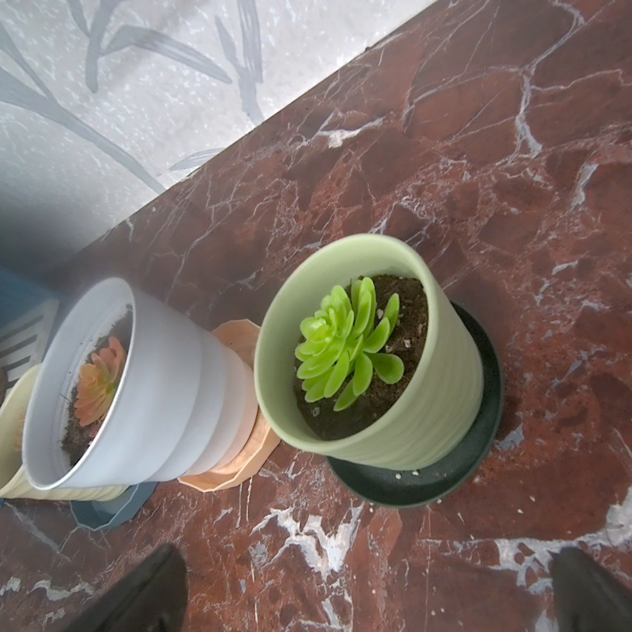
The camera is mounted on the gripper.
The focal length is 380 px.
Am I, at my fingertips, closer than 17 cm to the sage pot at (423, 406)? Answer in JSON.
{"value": true}
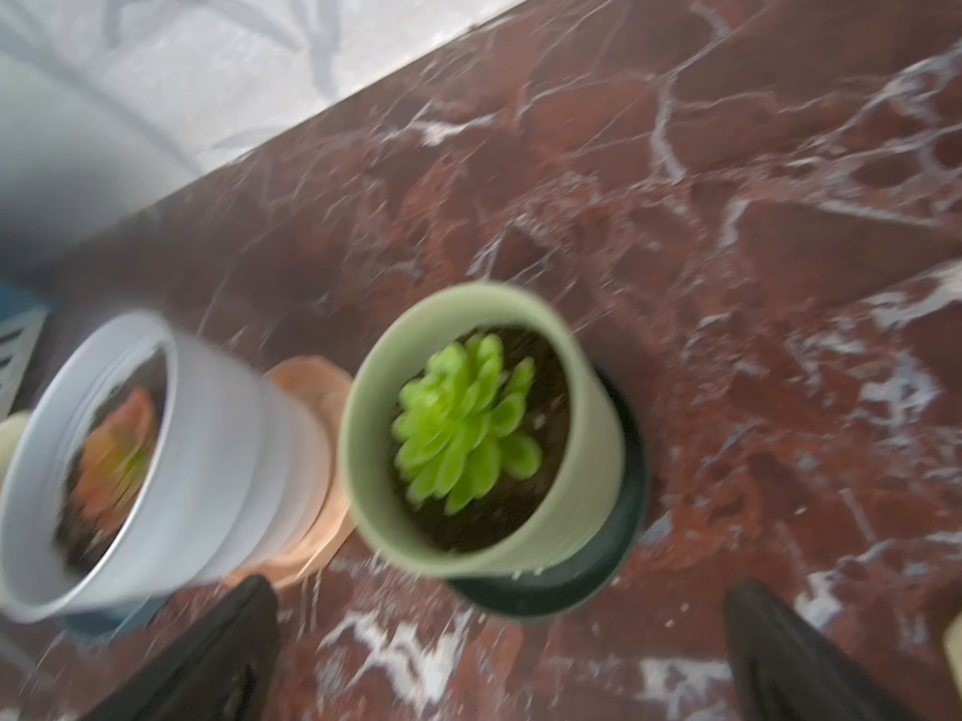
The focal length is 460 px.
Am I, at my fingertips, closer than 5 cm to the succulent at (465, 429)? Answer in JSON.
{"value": false}
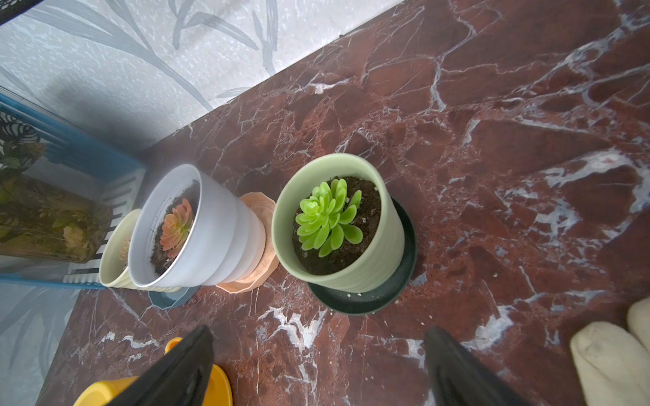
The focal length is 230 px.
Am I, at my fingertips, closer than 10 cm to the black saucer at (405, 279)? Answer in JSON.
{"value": false}
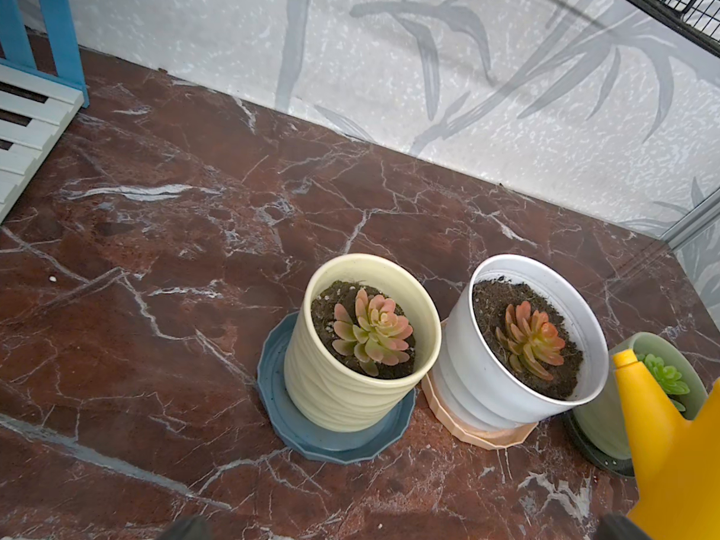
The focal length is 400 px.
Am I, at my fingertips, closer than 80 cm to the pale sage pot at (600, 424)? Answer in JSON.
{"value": true}
